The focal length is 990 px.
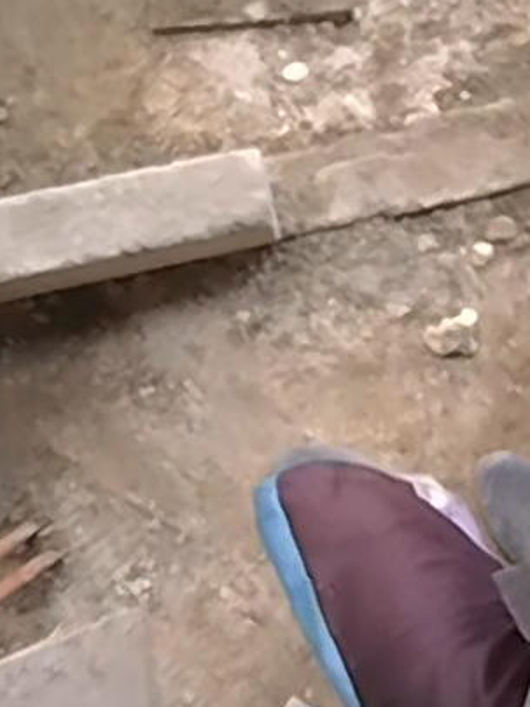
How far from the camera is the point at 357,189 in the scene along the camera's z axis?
1366 mm

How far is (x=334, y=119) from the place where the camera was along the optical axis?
1.438 metres

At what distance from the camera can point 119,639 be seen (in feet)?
4.544

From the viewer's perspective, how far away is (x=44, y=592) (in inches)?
57.62

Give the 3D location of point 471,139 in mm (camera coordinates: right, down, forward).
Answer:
(295, -307, 1369)

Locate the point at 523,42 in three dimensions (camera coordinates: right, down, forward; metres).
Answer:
(0.386, -0.464, 1.405)

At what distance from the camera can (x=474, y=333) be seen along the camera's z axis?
138.9 cm

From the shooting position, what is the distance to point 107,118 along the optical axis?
1468 mm

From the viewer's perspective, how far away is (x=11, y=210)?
1191 mm

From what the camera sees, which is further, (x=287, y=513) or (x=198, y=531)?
(x=198, y=531)

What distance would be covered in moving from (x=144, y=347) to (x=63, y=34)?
19.52 inches

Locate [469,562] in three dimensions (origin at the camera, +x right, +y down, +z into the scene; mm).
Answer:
(149, 149, 725)

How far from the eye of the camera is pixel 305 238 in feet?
4.558

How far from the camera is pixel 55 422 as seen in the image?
145.8 cm

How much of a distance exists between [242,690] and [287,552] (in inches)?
26.91

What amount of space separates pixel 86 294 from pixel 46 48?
38.8cm

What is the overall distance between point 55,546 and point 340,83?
780mm

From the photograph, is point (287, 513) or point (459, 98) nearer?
point (287, 513)

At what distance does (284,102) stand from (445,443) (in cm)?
55.2

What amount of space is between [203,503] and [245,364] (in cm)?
20.1
